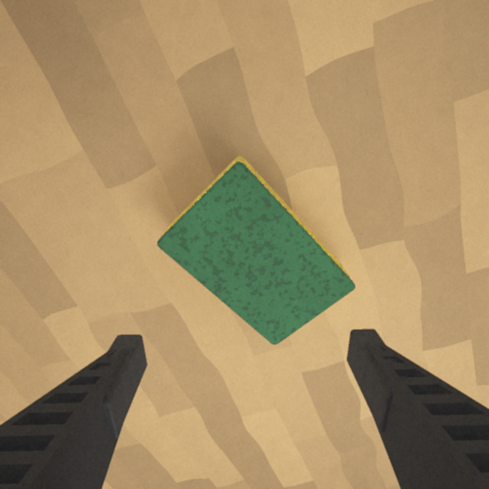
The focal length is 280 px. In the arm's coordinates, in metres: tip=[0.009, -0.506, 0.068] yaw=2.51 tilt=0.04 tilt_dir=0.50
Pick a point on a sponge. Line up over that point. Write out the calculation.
Sponge: pixel (256, 254)
Where the gripper would land: (246, 273)
Error right in the image ≈ 0.006 m
Error up in the image ≈ 0.012 m
Image right, in the arm's axes = (cos(yaw), sin(yaw)) = (cos(2.51), sin(2.51)) = (-0.807, 0.590)
Image up, in the arm's axes = (-sin(yaw), cos(yaw)) = (-0.590, -0.807)
Move = error right × image right + error up × image up = 0.006 × (-0.807, 0.590) + 0.012 × (-0.590, -0.807) = (-0.012, -0.006) m
Target = tip + move = (0.009, -0.506) + (-0.012, -0.006) = (-0.003, -0.512) m
Distance to move = √((-0.012)² + (-0.006)²) = 0.013 m
Lined up to begin with (within 0.02 m)? 0.013 < 0.02, so yes
